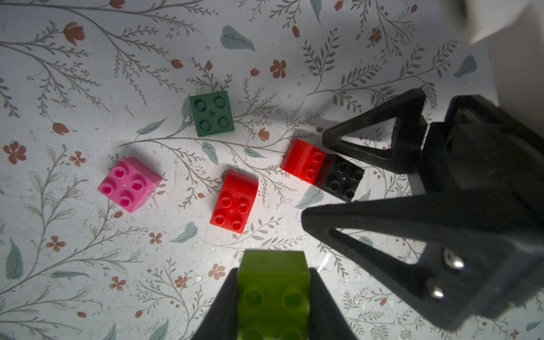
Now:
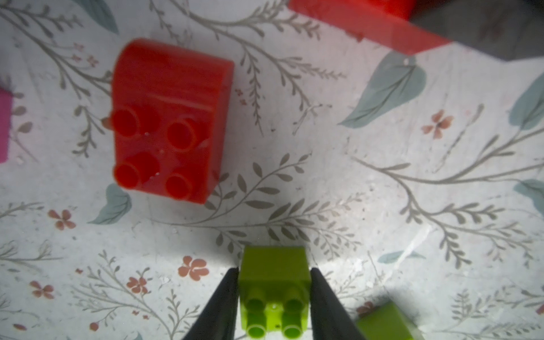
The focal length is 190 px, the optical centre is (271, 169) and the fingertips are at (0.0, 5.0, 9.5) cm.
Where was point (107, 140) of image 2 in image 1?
[197, 202]
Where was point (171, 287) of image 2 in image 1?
[201, 283]
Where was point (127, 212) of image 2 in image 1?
[193, 236]
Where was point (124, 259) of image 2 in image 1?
[180, 264]
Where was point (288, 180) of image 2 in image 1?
[272, 227]
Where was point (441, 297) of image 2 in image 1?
[338, 294]
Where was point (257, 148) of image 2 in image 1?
[261, 213]
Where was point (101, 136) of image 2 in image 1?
[195, 200]
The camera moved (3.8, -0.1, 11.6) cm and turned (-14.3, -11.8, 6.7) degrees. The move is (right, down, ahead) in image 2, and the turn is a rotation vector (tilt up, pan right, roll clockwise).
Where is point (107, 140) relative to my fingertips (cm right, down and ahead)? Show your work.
Same point in image 1: (197, 202)
Lens distortion: small
Without the rotation = (197, 202) rotated by (14.3, 11.8, -6.7) degrees = (241, 159)
Parallax in x = 241 − 107 = 134 px
Pixels from centre = 241 − 271 = -30 px
Depth = (focal length × move right − pixels from centre × move ahead) ÷ parallax = (190 × 3.8 − (-30) × 11.6) ÷ 134 = (722 − (-348)) ÷ 134 = 1070 ÷ 134 = 8.0 cm
Right of the camera = (x − centre x) × depth ÷ focal length = (107 − 271) × 8.0 ÷ 190 = -6.9 cm
Down from the camera = (y − centre y) × depth ÷ focal length = (140 − 169) × 8.0 ÷ 190 = -1.2 cm
From the fingertips = (right, down, depth) − fingertips = (-6.9, -1.2, 8.0) − (0.0, 5.0, 9.5) = (-6.9, -6.2, -1.5) cm
Between the fingers? no
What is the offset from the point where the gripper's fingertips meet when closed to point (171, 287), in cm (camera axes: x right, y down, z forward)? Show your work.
Same point in image 1: (201, 283)
Lens distortion: small
Without the rotation = (201, 283) rotated by (14.3, 11.8, -6.7) degrees = (257, 227)
Parallax in x = 257 − 171 = 86 px
Pixels from centre = 257 − 271 = -14 px
Depth = (focal length × move right − pixels from centre × move ahead) ÷ parallax = (190 × 3.8 − (-14) × 11.6) ÷ 86 = (722 − (-162.4)) ÷ 86 = 884.4 ÷ 86 = 10.3 cm
Right of the camera ≈ -5.5 cm
Down from the camera ≈ 6.0 cm
From the fingertips = (right, down, depth) − fingertips = (-5.5, 6.0, 10.3) − (0.0, 5.0, 9.5) = (-5.5, 1.0, 0.8) cm
Between the fingers? no
